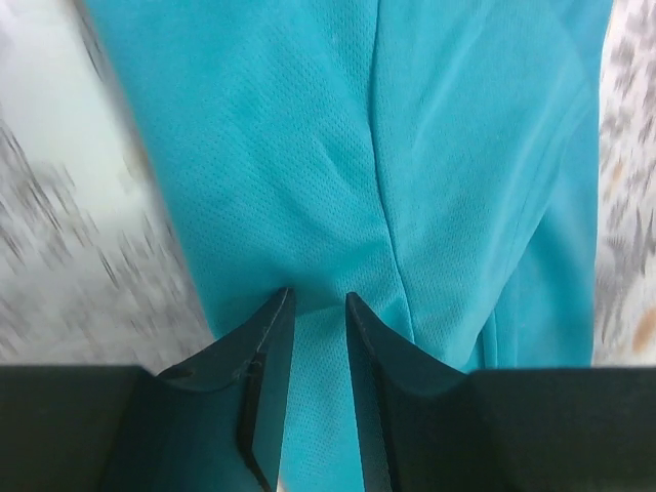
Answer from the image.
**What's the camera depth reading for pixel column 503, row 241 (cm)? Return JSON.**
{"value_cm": 19.6}

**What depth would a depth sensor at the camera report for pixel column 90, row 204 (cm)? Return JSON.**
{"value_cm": 11.1}

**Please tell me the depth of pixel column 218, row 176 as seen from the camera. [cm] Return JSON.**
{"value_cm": 12.3}

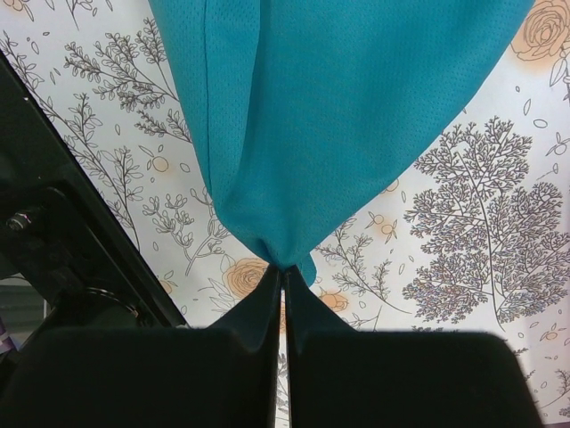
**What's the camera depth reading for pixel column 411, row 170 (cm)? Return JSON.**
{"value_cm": 19.0}

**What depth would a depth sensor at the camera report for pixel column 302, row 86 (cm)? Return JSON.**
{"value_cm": 16.5}

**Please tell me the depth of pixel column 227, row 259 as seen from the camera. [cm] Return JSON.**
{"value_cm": 22.9}

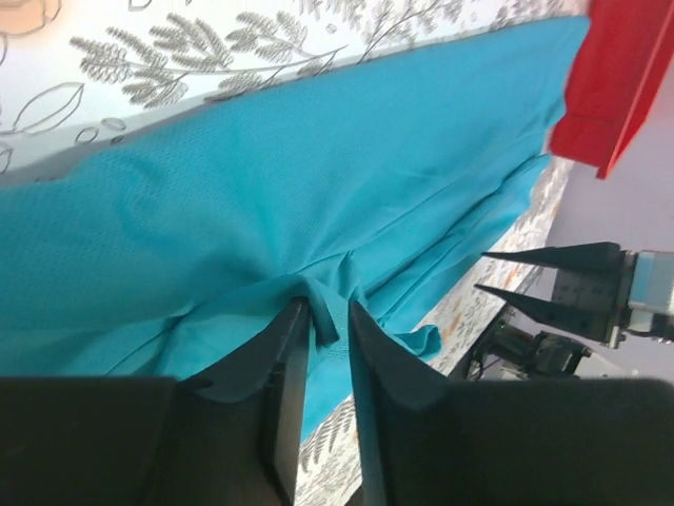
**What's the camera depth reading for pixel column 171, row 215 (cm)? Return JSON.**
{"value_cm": 13.3}

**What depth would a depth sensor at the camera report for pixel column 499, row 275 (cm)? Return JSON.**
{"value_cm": 61.6}

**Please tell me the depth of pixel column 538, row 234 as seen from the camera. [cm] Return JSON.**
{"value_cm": 74.9}

